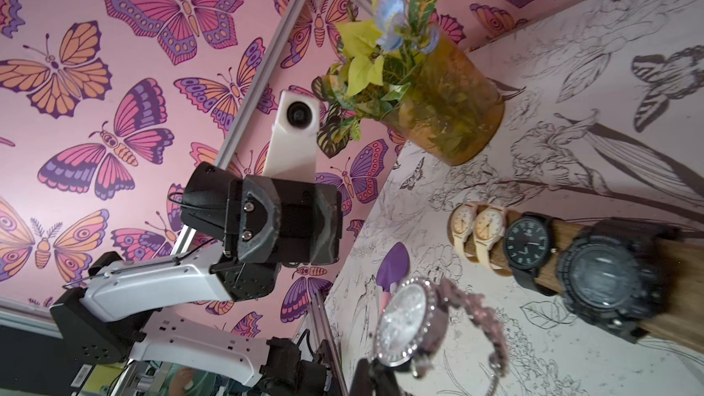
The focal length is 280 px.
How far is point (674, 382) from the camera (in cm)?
18.9
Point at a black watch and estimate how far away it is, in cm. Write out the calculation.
Position in the image: (614, 280)
Edge pixels: (603, 328), (623, 219)
Size in the image = sqrt((623 - 603)^2 + (328 - 219)^2) = 111 px
Physical size ≈ 6.5 cm
Distance = focal length * physical size / size in the image = 280 * 6.5 / 111 = 16.4 cm
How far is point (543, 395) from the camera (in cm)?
24.9
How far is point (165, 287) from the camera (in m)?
0.36
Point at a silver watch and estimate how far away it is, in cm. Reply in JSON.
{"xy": [410, 349], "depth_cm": 8.5}
